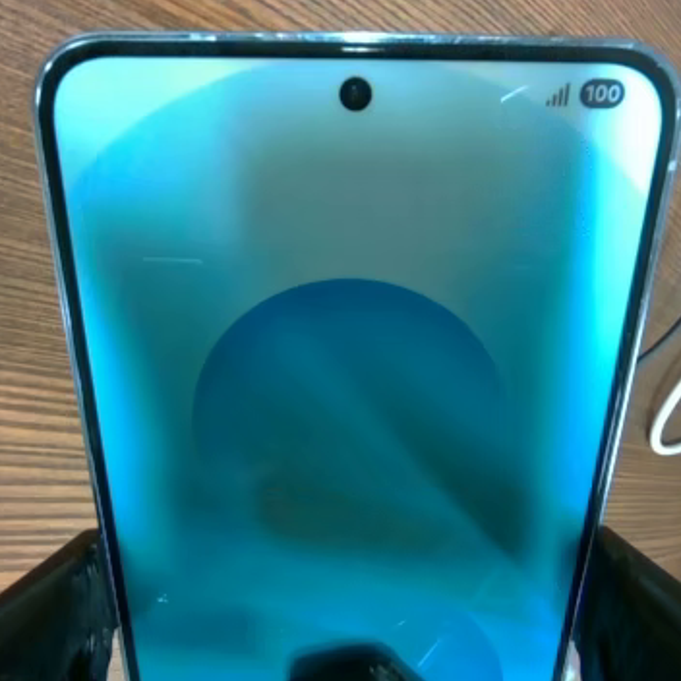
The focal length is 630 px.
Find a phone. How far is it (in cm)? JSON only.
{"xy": [355, 206], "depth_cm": 7.1}
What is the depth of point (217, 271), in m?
0.073
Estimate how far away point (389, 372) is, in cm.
7.8
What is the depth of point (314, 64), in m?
0.066
